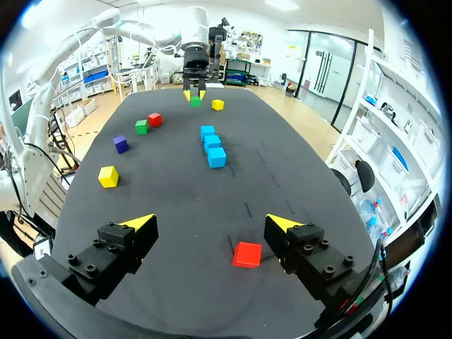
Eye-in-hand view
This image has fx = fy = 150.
### How wide is the small blue cube seen at column 215, row 155 where the fingers would close on it?
Options: 0.04m | 0.06m
0.04m

### I'd like the distance from the camera to the purple cube seen at column 121, row 145.
Options: 0.30m | 0.63m | 1.29m | 2.67m
0.30m

